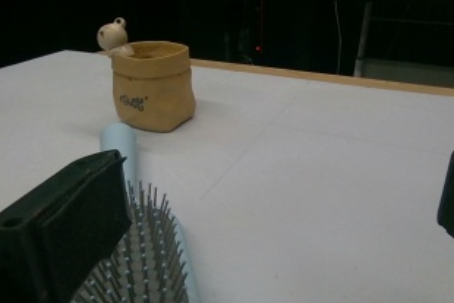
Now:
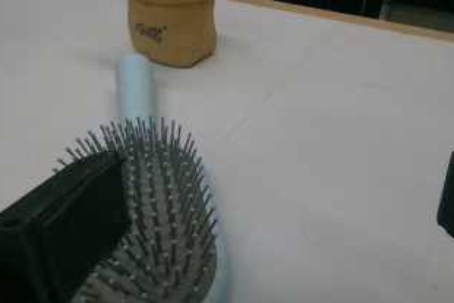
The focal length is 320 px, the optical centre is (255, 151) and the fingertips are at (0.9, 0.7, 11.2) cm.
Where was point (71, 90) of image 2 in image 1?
[57, 159]
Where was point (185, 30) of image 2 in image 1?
[165, 98]
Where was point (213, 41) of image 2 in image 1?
[191, 107]
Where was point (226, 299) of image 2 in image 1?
out of view
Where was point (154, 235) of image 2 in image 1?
[127, 292]
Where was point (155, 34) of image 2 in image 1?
[138, 104]
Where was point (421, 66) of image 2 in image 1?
[384, 116]
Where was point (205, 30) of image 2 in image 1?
[184, 97]
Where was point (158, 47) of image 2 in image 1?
[141, 115]
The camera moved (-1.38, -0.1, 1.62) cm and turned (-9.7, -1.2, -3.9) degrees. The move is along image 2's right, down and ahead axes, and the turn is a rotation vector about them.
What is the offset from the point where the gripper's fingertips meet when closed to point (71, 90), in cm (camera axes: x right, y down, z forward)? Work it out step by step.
Same point in image 1: (57, 159)
Lens distortion: small
With the camera's turn undone = (57, 159) rotated by (9.7, 1.2, 3.9) degrees = (65, 91)
Parallax in x = 65 - 71 = -6 px, too small to triangulate
Depth ≈ 26.9 cm
Right of the camera ≈ -15.7 cm
Down from the camera ≈ -5.3 cm
From the fingertips = (right, down, depth) - fingertips = (-15.7, -5.3, 26.9) - (0.9, 0.7, 11.2) = (-16.6, -6.0, 15.7) cm
Would the fingertips close on that exact spot? no
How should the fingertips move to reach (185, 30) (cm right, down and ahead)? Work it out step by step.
Same point in image 1: (165, 98)
Lens distortion: small
With the camera's turn undone = (165, 98) rotated by (9.7, 1.2, 3.9) degrees = (174, 35)
Parallax in x = 174 - 185 = -11 px
Pixels from centre = 174 - 255 = -81 px
Depth = (focal length · move right - pixels from centre · move ahead) / parallax = (320 · (-1.38) - (-81) · 1.62) / (-11) = (-441.6 - (-131.22)) / (-11) = -310.38 / (-11) = 28.2 cm
Right of the camera ≈ -6.3 cm
Down from the camera ≈ -10.9 cm
From the fingertips = (right, down, depth) - fingertips = (-6.3, -10.9, 28.2) - (0.9, 0.7, 11.2) = (-7.2, -11.6, 17.0) cm
Would the fingertips close on that exact spot? no
